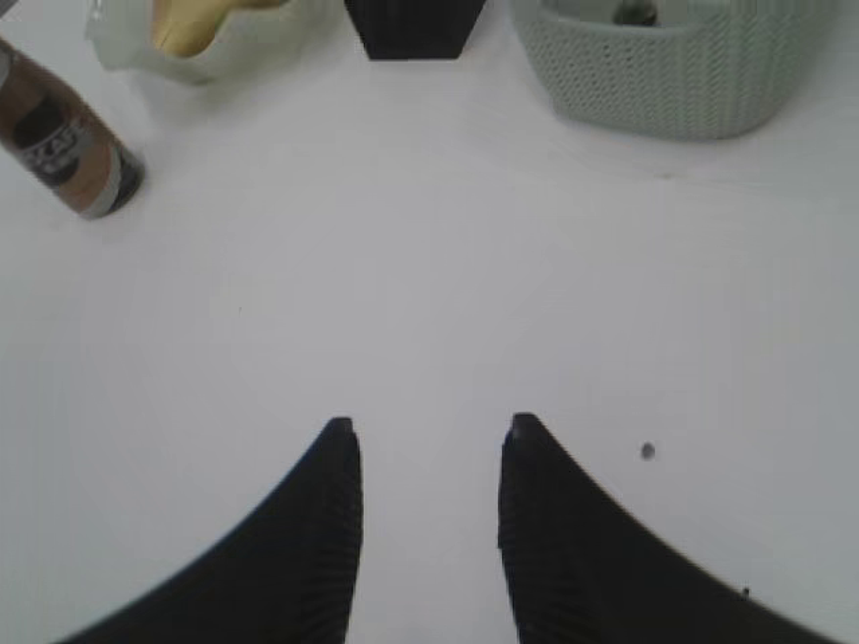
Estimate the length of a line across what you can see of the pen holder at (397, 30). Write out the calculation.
Actual size ≈ 7.7 cm
Opposite edges: (357, 30), (471, 30)
Size in the image = 471 − 357 = 114 px
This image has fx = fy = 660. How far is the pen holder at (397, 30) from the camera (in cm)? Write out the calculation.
Distance from the camera = focal length × actual size / size in the image = 660 × 7.7 / 114 = 44.6 cm
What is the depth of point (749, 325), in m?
0.280
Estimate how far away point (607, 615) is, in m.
0.063
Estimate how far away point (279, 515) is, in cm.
8.4
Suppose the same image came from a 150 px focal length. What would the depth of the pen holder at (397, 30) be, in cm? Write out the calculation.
Distance from the camera = focal length × actual size / size in the image = 150 × 7.7 / 114 = 10.1 cm
